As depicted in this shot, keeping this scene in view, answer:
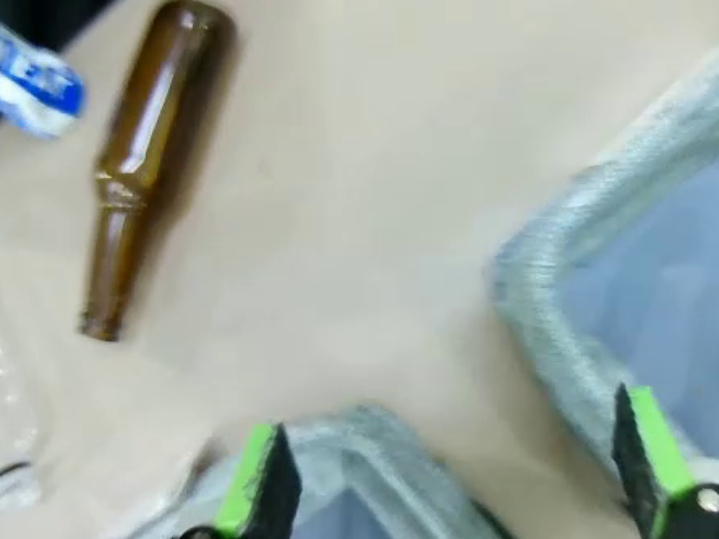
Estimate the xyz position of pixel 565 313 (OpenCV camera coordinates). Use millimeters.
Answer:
(102, 22, 279)

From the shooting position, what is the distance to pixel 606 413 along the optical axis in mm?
171

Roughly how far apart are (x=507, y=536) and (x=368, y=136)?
229 millimetres

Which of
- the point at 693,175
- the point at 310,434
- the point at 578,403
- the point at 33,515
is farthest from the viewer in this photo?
the point at 33,515

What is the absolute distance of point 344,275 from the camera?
31.4 centimetres

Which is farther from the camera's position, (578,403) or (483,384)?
(483,384)

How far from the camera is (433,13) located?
12.69 inches

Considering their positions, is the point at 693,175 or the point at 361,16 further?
the point at 361,16

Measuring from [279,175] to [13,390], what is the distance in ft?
0.783

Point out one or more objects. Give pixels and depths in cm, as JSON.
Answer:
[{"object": "fallen brown bottle", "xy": [143, 157], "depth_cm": 29.7}, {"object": "table", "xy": [386, 190], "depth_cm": 31.5}]

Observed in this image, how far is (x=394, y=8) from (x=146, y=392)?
271 mm

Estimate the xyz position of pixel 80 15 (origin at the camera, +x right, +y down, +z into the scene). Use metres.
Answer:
(-0.215, -0.188, 0.381)

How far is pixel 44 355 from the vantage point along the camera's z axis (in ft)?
1.148

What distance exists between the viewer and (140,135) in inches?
11.72

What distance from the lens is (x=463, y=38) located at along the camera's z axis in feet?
1.038

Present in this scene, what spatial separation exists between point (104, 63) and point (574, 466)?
39.1 cm

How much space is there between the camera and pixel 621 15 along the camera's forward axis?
298 mm

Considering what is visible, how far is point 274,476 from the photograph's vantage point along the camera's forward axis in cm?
12.5
